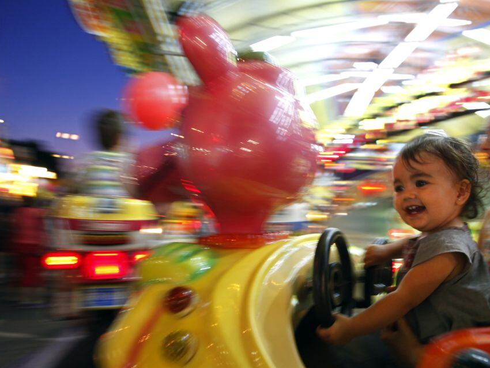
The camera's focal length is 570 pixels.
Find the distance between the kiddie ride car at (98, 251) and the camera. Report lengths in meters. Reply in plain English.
Roughly 2.50m from the viewpoint.

